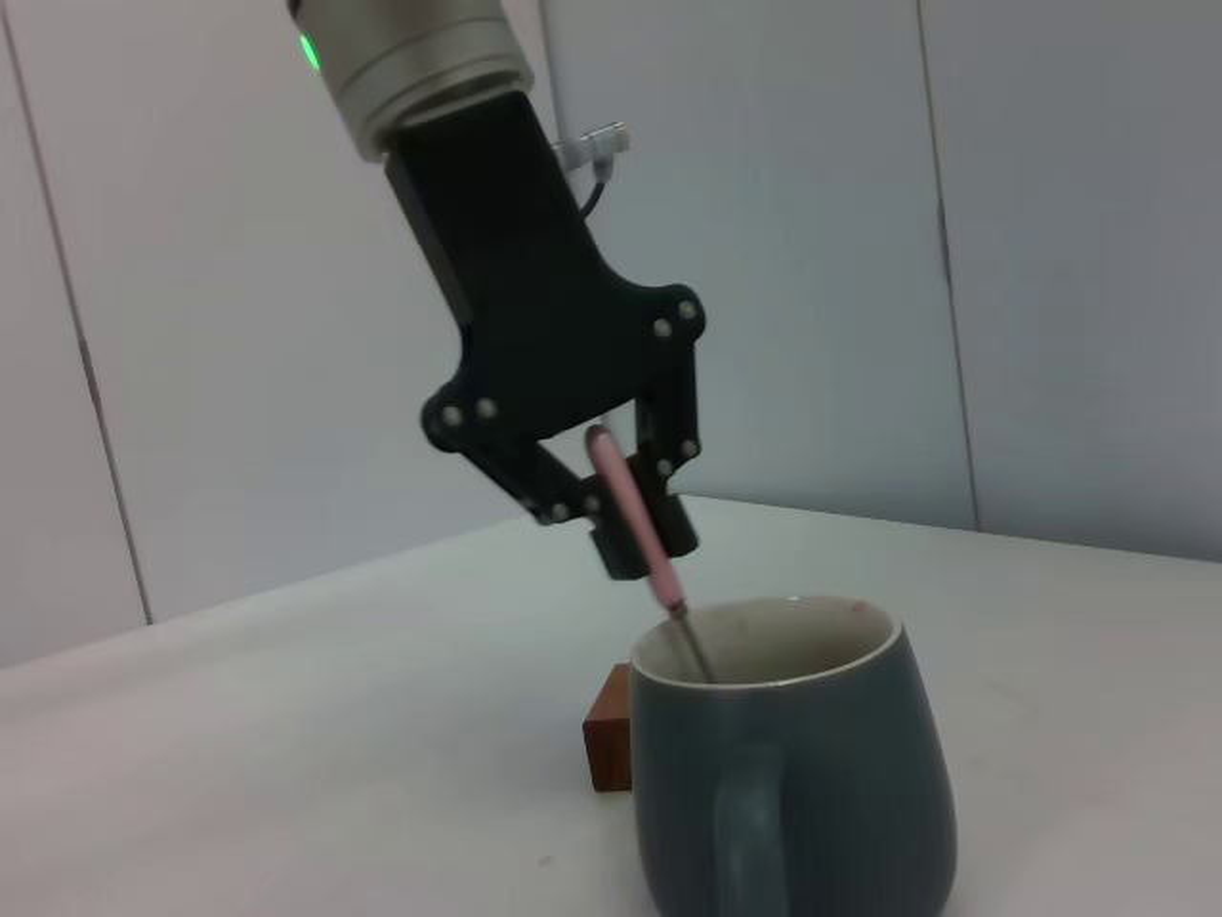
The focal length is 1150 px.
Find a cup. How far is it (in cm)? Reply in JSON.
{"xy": [791, 788], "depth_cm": 29.9}
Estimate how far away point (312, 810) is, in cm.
48.7
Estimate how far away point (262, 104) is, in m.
0.85
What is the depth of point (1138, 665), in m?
0.50
